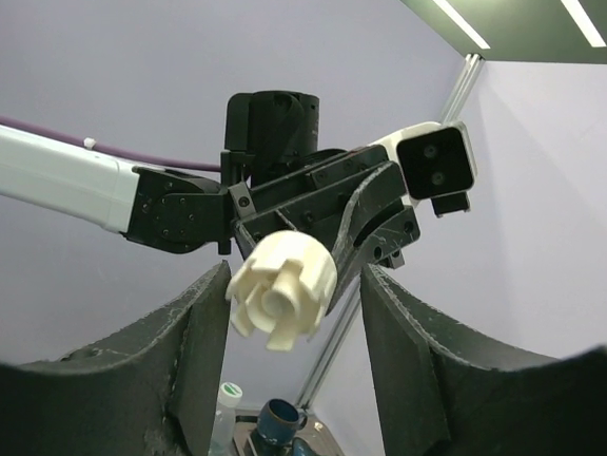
The scene depth at the spot at (449,272) is 85.1 cm.
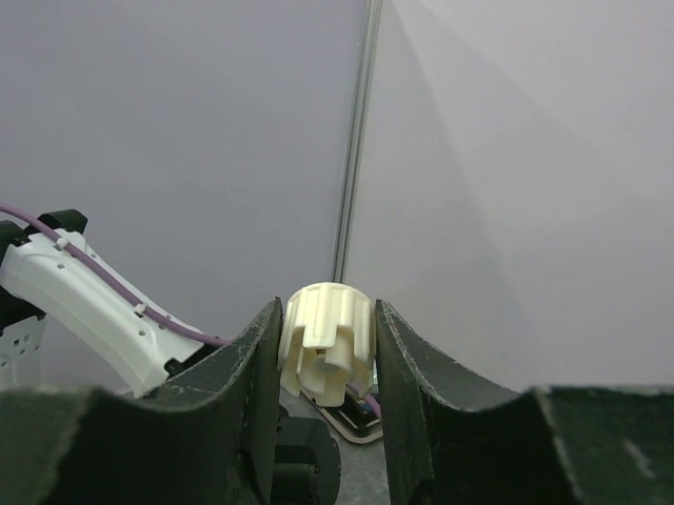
The scene depth at the spot at (342,368) is 11.8 cm.
